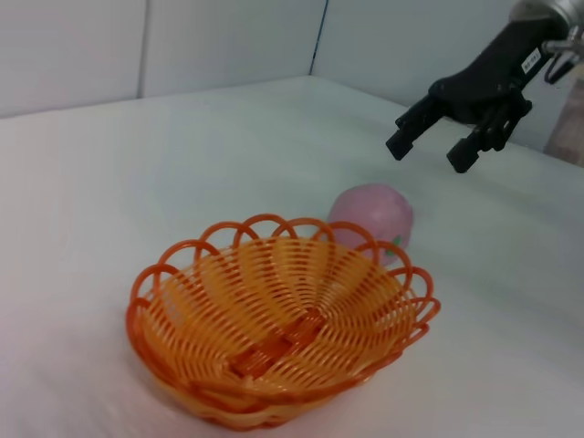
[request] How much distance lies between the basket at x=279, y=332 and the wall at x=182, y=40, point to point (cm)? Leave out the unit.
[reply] 42.2
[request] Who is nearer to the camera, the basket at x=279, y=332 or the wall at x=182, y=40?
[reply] basket
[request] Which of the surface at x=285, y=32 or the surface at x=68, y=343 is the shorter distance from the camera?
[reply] surface at x=68, y=343
